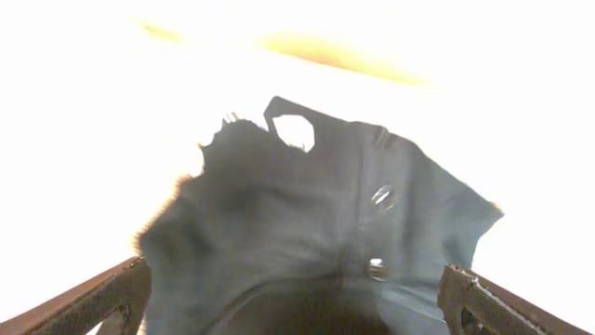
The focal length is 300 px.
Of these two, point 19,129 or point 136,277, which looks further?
point 19,129

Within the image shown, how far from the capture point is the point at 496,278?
29.1cm

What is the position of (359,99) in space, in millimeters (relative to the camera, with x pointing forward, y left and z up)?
(293, -59, 67)

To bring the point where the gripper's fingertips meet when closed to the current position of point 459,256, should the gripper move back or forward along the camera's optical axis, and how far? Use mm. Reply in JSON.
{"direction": "forward", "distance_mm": 104}

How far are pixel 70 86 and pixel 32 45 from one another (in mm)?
61

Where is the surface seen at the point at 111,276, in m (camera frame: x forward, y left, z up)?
(0.077, 0.048, -0.028)

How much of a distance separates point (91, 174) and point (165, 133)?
97mm

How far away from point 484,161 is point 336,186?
0.713 feet

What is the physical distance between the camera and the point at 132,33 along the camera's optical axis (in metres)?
0.393

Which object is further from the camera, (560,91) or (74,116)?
(74,116)

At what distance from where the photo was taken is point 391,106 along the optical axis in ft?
0.960

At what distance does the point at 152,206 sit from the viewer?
0.329 m

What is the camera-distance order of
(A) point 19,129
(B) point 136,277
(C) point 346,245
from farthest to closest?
1. (A) point 19,129
2. (C) point 346,245
3. (B) point 136,277

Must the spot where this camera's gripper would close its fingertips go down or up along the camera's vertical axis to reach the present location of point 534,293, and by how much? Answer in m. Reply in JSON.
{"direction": "down", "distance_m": 0.086}

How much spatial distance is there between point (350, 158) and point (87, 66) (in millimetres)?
374

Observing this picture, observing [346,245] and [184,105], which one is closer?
[346,245]

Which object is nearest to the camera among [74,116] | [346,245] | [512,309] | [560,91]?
[512,309]

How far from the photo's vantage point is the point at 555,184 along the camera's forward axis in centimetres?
31.2

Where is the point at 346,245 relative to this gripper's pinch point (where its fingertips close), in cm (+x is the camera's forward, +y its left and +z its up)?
(9.3, -3.1, -1.4)

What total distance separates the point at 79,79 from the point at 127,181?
6.16 inches

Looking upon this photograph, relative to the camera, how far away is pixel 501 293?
0.072 meters

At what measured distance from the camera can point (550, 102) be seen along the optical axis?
27.0 centimetres

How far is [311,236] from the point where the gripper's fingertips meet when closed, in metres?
0.095

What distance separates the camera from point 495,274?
0.292 m

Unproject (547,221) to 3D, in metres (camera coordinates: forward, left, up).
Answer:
(0.303, -0.252, -0.053)

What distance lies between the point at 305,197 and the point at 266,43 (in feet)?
0.645

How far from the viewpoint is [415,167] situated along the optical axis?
0.199 metres
